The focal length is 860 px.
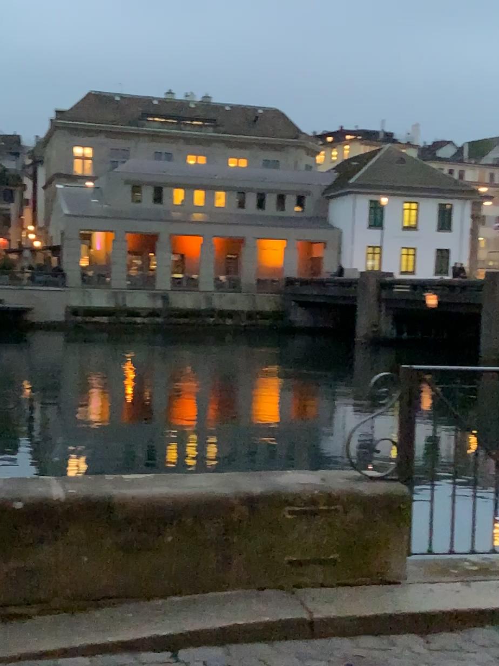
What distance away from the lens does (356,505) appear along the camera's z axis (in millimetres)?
4177

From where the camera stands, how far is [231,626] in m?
3.68

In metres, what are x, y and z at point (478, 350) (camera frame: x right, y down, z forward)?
(1.16, 0.09, 4.41)

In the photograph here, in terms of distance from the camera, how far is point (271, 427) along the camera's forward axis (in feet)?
13.9

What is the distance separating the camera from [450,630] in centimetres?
378

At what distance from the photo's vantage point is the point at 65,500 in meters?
3.80

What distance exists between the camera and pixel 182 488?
4002 mm

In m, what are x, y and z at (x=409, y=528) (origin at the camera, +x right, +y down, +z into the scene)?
(0.79, 0.98, 4.31)

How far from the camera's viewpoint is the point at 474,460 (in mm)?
4405

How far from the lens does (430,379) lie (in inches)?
173

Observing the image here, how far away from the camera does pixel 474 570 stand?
430 cm

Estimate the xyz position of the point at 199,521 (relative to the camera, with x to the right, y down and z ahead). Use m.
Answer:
(-0.23, 0.87, 3.93)
